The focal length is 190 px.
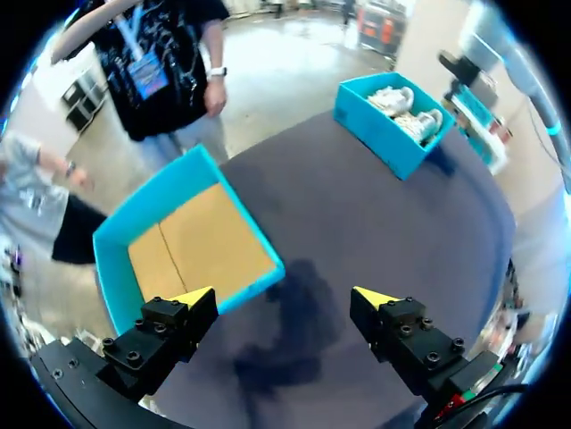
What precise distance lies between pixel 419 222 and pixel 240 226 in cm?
47.0

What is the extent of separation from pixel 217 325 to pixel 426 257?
54.3cm

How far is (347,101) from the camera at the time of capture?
0.440 metres

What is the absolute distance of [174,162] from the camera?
32.7 cm

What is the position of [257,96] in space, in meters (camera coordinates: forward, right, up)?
(1.759, -0.293, 1.348)

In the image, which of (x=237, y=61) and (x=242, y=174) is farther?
(x=237, y=61)

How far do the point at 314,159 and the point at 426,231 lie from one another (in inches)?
14.59

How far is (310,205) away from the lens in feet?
1.452

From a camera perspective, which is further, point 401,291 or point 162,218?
point 162,218

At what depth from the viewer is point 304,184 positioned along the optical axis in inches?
18.17

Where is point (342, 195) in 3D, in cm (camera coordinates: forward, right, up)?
(44.9, 14.4, 5.9)

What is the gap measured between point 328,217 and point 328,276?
0.135 metres

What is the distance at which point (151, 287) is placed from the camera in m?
0.373

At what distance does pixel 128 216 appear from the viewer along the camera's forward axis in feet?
1.098

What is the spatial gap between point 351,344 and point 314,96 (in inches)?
84.78

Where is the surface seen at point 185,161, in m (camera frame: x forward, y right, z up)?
(0.341, -0.205, 0.120)

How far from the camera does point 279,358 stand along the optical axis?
1.071ft

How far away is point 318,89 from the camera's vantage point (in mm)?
1782

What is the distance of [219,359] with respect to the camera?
32.4cm

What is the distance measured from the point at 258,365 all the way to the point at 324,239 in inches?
12.91

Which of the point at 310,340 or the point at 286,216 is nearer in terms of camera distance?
the point at 310,340

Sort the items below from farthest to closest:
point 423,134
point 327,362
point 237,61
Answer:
point 237,61 → point 423,134 → point 327,362

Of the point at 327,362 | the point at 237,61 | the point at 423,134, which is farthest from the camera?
the point at 237,61
